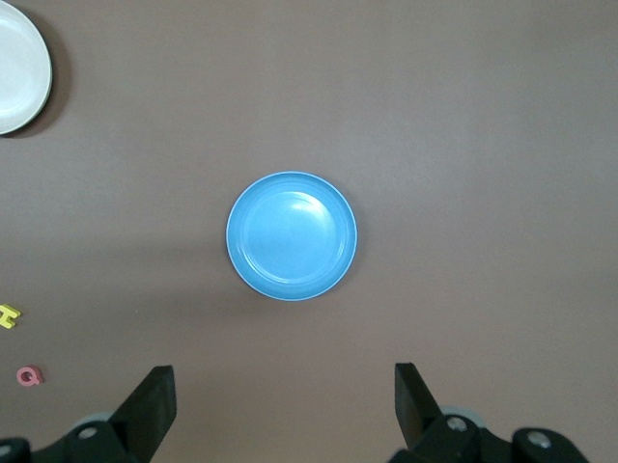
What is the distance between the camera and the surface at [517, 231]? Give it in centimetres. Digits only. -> 58.6
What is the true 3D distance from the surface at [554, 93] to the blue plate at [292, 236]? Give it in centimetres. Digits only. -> 45.9
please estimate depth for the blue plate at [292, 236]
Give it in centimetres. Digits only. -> 58.3
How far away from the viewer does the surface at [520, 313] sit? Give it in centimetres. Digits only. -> 59.9
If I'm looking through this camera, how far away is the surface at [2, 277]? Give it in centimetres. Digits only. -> 59.9
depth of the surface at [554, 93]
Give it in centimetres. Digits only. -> 56.6
